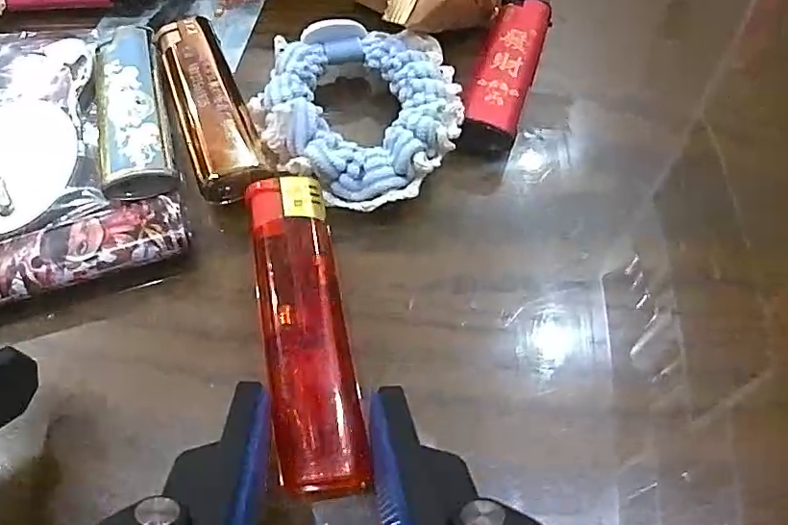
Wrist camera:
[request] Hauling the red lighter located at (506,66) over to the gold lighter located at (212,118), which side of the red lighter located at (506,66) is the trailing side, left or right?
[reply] right
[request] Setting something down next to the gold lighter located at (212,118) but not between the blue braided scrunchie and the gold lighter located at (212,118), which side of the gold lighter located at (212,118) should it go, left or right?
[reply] left
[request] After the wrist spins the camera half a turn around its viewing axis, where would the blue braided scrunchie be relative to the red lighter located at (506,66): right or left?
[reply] right
